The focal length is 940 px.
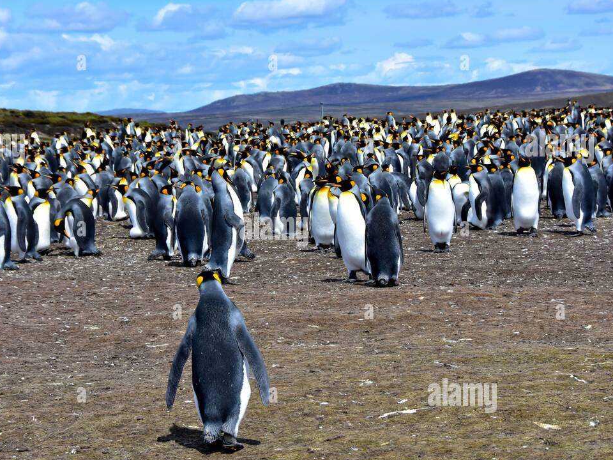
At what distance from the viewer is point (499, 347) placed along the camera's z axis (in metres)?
8.33

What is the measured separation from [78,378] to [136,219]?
379 inches

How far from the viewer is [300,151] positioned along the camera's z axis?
25181 mm

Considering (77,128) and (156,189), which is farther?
(77,128)

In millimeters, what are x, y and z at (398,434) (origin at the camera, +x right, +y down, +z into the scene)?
(578, 1290, 5888)

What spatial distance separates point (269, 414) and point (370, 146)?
19749mm

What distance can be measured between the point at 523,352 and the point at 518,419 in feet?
6.66

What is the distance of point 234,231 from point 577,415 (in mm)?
7190

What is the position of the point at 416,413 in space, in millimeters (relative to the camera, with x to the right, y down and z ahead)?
(747, 1240, 6342)

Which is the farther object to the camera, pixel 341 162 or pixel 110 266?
pixel 341 162

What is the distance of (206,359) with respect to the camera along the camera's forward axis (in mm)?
5695

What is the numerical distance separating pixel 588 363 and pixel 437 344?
4.77ft

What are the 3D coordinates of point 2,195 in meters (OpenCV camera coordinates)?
(-4.76, -0.54, 14.53)

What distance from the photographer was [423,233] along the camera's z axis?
1707 cm

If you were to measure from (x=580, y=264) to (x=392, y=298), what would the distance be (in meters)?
3.53

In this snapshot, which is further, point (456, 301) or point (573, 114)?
point (573, 114)

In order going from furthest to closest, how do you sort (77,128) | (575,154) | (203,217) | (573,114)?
(77,128), (573,114), (575,154), (203,217)

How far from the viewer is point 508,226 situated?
58.2ft

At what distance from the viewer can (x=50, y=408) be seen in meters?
6.84

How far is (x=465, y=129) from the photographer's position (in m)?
28.1

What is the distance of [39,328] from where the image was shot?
984 cm

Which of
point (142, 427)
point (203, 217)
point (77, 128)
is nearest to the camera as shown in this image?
point (142, 427)

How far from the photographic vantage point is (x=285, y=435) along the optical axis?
599cm
